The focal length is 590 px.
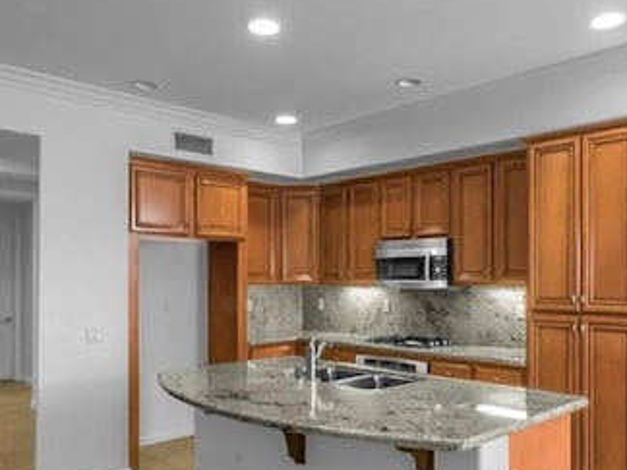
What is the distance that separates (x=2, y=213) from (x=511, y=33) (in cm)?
778

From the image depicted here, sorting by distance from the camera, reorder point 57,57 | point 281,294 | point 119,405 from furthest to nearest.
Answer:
point 281,294
point 119,405
point 57,57

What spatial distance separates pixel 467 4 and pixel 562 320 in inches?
81.6

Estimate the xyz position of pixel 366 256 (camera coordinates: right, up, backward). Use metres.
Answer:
(0.50, -0.21, -5.48)

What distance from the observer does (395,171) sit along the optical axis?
5.25 meters

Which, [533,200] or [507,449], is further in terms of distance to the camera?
[533,200]

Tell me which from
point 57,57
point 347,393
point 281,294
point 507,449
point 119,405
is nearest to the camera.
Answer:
point 507,449

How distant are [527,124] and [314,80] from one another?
1.45 m

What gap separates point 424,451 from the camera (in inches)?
84.7

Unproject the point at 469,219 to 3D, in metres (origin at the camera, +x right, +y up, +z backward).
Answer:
(1.25, 0.11, -4.72)

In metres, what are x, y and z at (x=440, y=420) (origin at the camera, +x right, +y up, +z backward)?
(0.48, -0.70, -2.14)

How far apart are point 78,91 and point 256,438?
273cm

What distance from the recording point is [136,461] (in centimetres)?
446

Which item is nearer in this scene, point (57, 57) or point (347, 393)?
point (347, 393)

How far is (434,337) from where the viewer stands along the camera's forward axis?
17.4 feet

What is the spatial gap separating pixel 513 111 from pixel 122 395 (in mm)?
3469

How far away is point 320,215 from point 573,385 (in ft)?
9.88

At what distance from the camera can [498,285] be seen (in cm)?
448

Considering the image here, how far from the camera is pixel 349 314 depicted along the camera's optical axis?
6.02 metres

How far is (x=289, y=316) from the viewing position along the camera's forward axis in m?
6.26

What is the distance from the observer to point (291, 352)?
18.7ft

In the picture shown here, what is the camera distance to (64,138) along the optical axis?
13.8 feet
